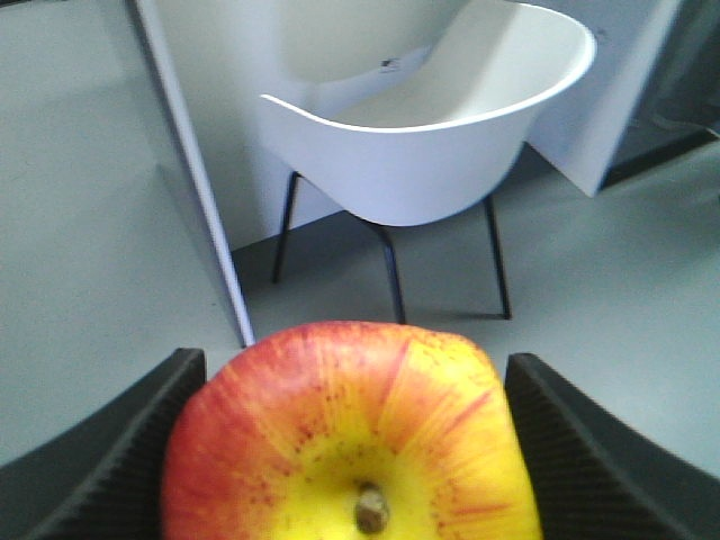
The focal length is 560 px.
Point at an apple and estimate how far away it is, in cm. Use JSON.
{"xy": [350, 423], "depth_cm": 9.6}
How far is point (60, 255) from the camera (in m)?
1.587
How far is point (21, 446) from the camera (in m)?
1.241
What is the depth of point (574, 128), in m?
1.711
